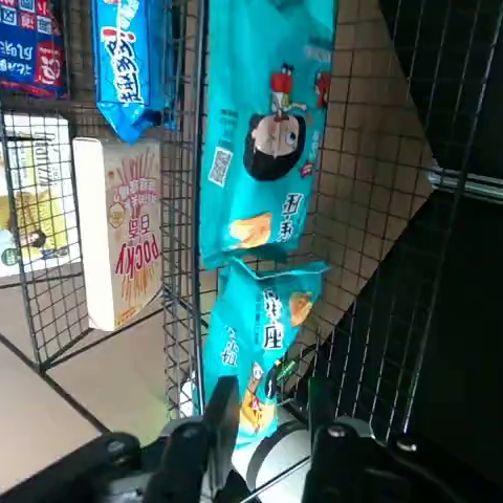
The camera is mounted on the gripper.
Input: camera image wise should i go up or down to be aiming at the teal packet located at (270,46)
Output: Up
